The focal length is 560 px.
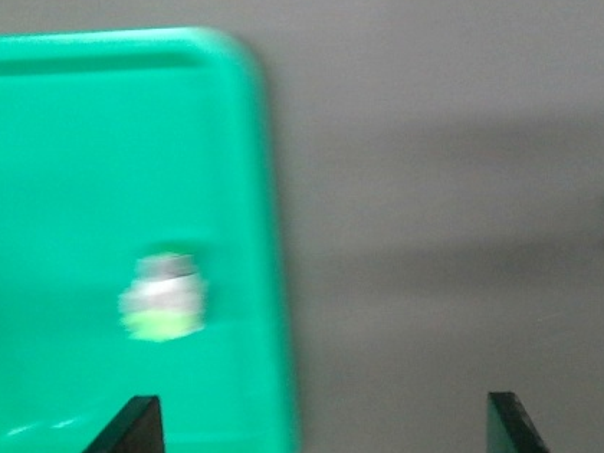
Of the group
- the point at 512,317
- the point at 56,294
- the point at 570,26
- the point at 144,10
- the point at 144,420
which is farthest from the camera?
the point at 56,294

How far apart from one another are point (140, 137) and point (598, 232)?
0.31 m

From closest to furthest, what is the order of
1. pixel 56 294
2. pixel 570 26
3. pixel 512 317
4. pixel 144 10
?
1. pixel 570 26
2. pixel 144 10
3. pixel 512 317
4. pixel 56 294

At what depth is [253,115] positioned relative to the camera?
1.145 feet

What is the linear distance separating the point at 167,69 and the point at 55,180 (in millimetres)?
113

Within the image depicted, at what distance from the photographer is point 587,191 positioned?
0.35 m

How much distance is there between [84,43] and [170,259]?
0.472 ft

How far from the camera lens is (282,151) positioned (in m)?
0.37

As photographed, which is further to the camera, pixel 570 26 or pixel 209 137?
pixel 209 137

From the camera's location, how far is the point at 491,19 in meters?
0.33

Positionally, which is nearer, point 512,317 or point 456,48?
point 456,48

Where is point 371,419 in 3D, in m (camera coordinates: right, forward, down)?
(0.055, 0.432, 0.150)

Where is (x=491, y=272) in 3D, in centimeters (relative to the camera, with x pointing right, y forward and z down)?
(13.2, 37.9, 3.2)

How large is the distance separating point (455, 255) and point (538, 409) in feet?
0.48

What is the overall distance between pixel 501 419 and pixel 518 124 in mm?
256

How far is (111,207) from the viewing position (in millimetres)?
398

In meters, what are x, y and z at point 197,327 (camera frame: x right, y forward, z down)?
(-0.076, 0.421, 0.074)

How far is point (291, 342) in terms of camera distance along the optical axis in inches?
16.46

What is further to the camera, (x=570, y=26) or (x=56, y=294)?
(x=56, y=294)

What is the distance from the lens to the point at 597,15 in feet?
1.03

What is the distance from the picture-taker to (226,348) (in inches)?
16.72

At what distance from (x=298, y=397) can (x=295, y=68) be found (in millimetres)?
246

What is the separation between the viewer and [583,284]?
373 mm
